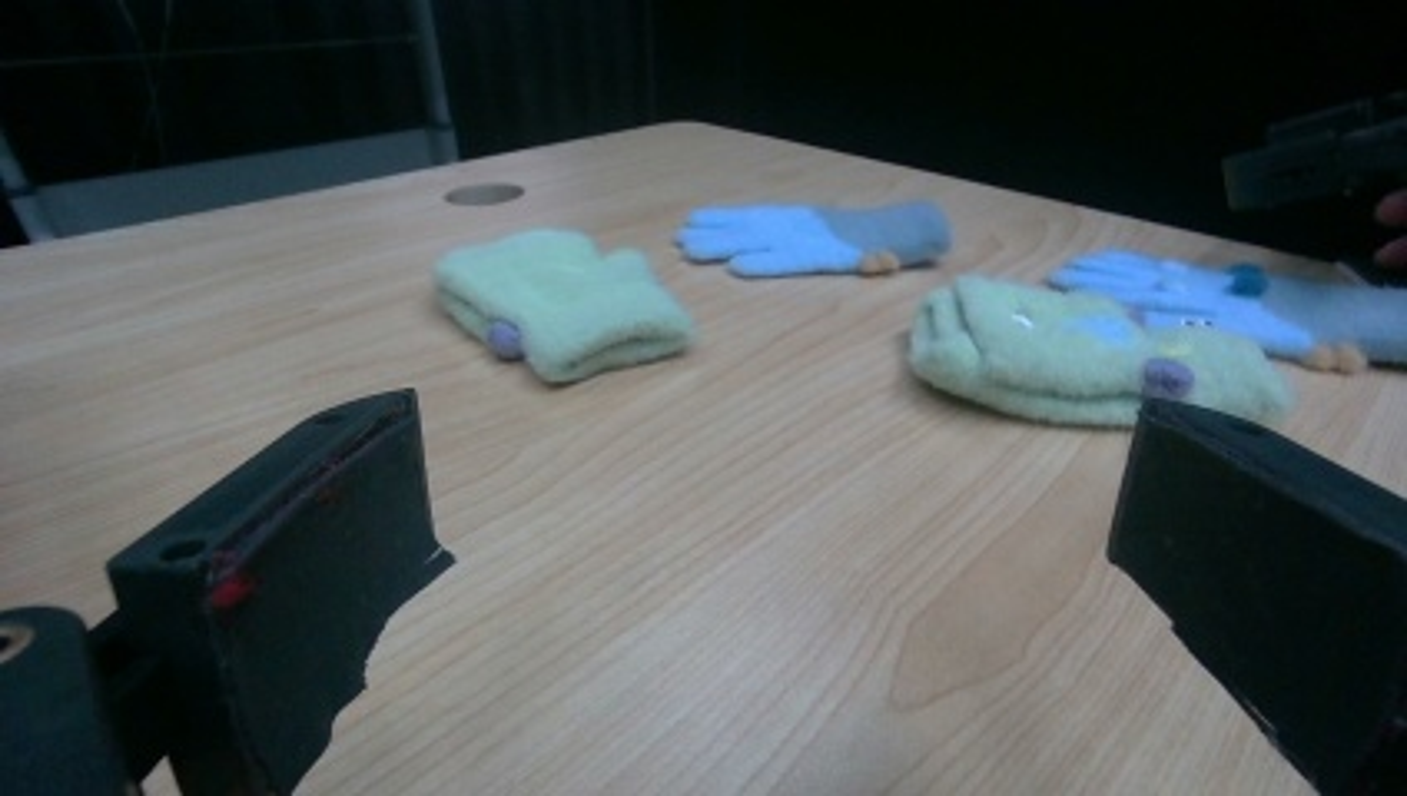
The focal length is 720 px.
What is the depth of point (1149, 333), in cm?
24.4
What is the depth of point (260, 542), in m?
0.062
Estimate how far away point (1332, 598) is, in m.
0.065
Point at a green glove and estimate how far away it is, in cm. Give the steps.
Pixel: (565, 306)
Endpoints: (463, 328), (656, 279)
Span in pixels = sqrt((656 - 463)^2 + (328 - 279)^2) = 199 px
Actual span: about 7.8 cm
Distance from the camera = focal length * actual span / span in pixels = 720 * 7.8 / 199 = 28.2 cm
